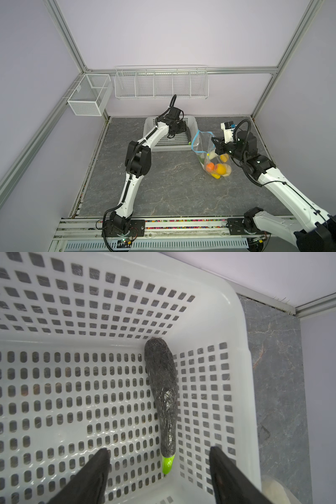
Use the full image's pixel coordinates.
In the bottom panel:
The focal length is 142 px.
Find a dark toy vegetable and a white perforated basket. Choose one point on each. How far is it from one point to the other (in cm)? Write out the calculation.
Dark toy vegetable: pixel (163, 393), depth ≈ 17.6 cm
White perforated basket: pixel (225, 306), depth ≈ 13.4 cm
Offset in the image plane ≈ 9.9 cm
Depth offset = 17.6 − 13.4 = 4.2 cm
Distance = √(offset in the image plane² + depth offset²) = √(9.9² + 4.2²) = 10.8 cm
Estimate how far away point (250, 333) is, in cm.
32.1
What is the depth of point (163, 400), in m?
0.18
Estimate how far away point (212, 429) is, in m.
0.15
